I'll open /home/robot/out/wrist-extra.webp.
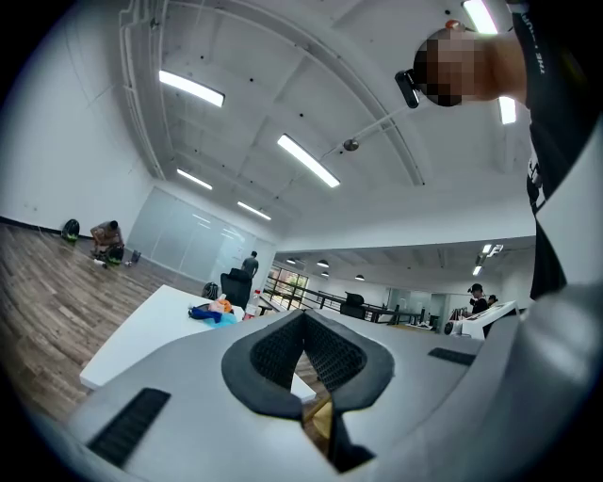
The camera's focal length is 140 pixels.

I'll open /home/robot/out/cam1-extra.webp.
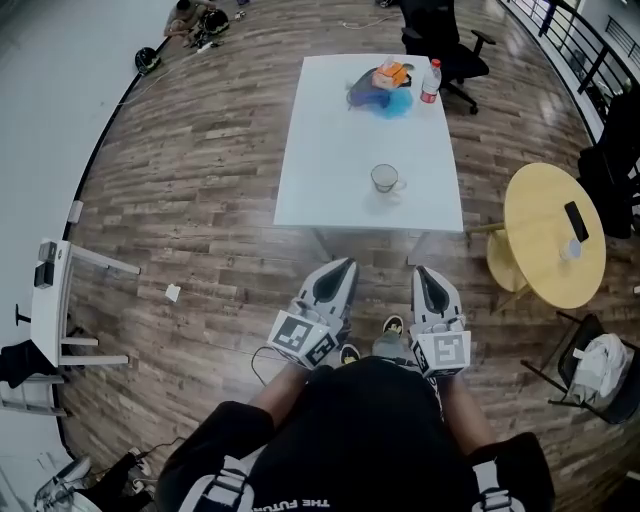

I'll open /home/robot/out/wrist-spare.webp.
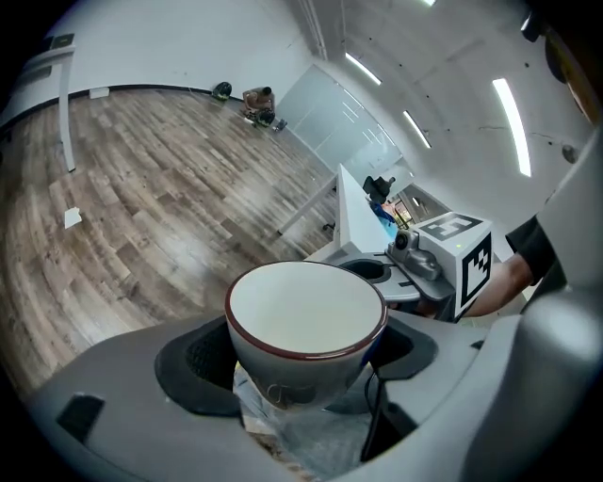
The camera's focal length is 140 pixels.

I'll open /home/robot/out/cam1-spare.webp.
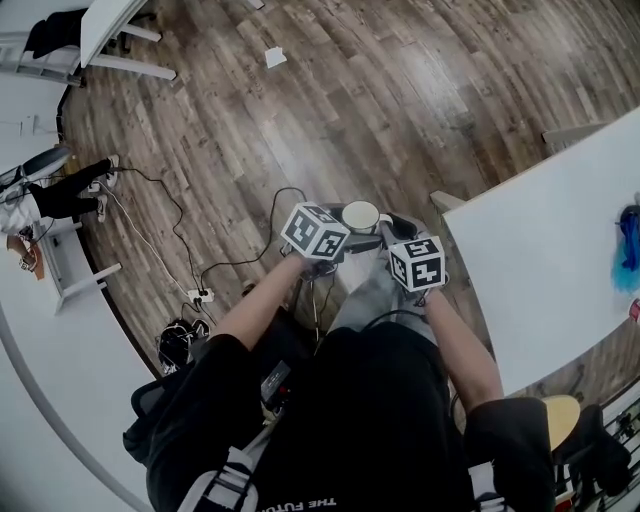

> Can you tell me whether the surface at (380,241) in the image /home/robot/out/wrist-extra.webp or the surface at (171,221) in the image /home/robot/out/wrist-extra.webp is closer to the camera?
The surface at (380,241) in the image /home/robot/out/wrist-extra.webp.
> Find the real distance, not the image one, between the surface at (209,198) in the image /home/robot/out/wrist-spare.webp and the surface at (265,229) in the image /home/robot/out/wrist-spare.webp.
About 0.52 metres.
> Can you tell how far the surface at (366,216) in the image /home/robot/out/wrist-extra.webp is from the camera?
About 3.07 metres.
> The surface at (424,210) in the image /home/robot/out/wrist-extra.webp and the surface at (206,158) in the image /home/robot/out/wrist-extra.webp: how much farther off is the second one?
About 1.78 metres.
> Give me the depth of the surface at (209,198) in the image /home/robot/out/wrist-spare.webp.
About 0.96 metres.
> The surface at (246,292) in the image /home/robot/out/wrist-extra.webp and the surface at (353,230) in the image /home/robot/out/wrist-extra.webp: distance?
About 2.62 metres.
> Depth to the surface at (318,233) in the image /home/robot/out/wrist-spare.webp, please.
About 1.80 metres.
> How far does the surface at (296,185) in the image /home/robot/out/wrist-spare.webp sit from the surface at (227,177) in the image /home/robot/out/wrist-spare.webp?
About 1.13 metres.
